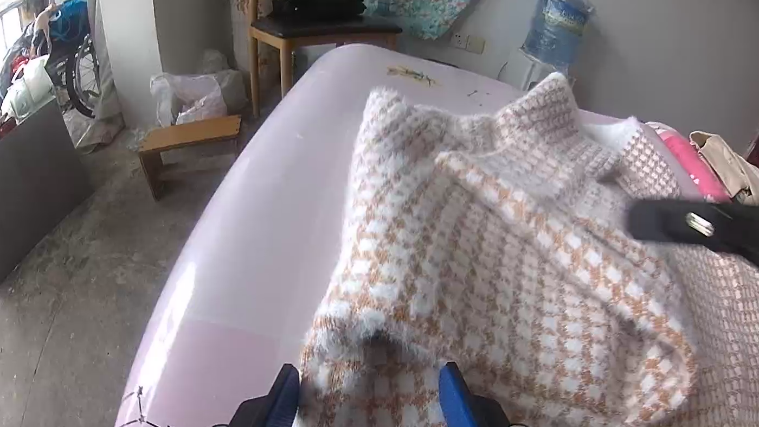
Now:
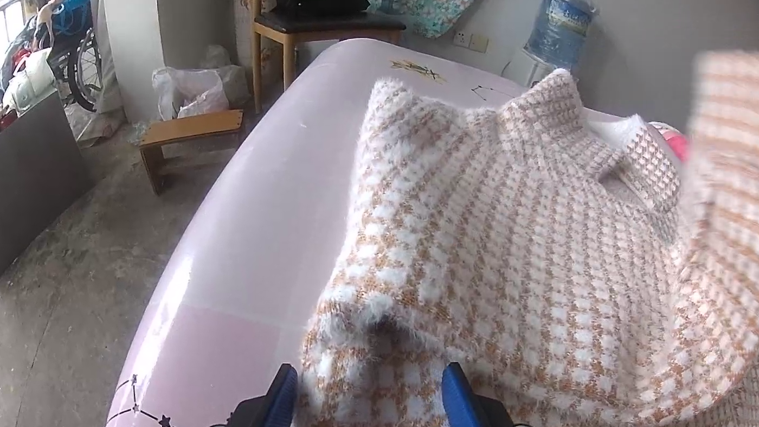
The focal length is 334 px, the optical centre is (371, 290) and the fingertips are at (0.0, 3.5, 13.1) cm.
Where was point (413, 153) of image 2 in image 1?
[407, 166]
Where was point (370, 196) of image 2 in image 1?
[364, 210]
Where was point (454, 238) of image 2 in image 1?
[446, 251]
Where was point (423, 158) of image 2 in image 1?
[416, 170]
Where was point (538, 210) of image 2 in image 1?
[531, 219]
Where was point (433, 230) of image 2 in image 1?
[426, 244]
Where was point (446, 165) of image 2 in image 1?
[439, 177]
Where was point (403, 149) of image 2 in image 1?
[397, 162]
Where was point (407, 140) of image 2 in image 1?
[401, 152]
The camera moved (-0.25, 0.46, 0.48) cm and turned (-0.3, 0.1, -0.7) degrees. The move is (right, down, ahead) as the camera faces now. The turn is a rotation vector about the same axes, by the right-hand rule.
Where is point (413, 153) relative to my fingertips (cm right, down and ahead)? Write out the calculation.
Same point in image 1: (407, 166)
Lens distortion: too large to triangulate
Depth by eye ≈ 18.3 cm
Right of the camera ≈ 2.5 cm
Down from the camera ≈ -8.0 cm
From the fingertips = (right, down, depth) − fingertips = (2.5, -8.0, 18.3) − (0.0, 3.5, 13.1) = (2.5, -11.5, 5.2) cm
Would closing now pinch that exact spot? no
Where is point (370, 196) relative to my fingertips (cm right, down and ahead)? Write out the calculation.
Same point in image 1: (364, 210)
Lens distortion: too large to triangulate
Depth by eye ≈ 15.3 cm
Right of the camera = (x − centre x) × depth ÷ focal length = (370 − 371) × 15.3 ÷ 334 = 0.0 cm
Down from the camera = (y − centre y) × depth ÷ focal length = (196 − 290) × 15.3 ÷ 334 = -4.3 cm
From the fingertips = (right, down, depth) − fingertips = (0.0, -4.3, 15.3) − (0.0, 3.5, 13.1) = (0.0, -7.8, 2.2) cm
Would closing now pinch that exact spot? no
